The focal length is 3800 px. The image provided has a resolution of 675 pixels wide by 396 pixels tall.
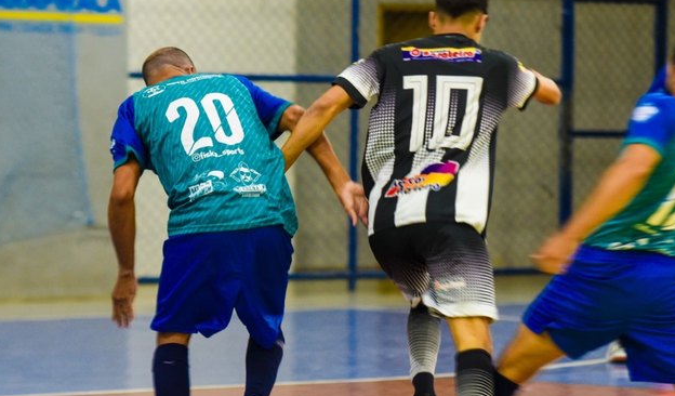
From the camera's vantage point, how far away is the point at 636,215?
1316 centimetres

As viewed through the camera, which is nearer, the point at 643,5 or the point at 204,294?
the point at 204,294

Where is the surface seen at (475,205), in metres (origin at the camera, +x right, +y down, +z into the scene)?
(0.50, 0.03, 13.77)

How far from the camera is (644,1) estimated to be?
37453 millimetres

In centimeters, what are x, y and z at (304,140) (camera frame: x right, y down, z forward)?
(-12, -21, 1399)

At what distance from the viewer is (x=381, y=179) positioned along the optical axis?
552 inches

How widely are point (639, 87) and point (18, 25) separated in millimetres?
10648

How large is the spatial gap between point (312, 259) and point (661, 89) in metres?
19.1

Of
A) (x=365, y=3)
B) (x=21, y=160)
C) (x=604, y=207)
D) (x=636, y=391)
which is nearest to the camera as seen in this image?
(x=604, y=207)

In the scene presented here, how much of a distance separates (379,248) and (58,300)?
19252 mm

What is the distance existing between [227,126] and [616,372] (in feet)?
28.2

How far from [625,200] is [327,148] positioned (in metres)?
2.17

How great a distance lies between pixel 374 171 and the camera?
46.3ft

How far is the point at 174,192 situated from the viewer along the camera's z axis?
46.9 ft

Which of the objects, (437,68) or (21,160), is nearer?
(437,68)

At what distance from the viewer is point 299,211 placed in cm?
3865

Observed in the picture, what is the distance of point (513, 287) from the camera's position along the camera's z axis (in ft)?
120

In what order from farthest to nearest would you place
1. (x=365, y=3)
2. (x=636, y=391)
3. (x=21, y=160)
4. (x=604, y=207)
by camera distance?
1. (x=365, y=3)
2. (x=21, y=160)
3. (x=636, y=391)
4. (x=604, y=207)

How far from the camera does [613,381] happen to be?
21.7 meters

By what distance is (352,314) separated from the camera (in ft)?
100

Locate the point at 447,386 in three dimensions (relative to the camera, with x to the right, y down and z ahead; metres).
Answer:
(0.60, 1.03, 20.78)

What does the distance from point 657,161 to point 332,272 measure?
2287 cm

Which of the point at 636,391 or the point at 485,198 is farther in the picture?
the point at 636,391
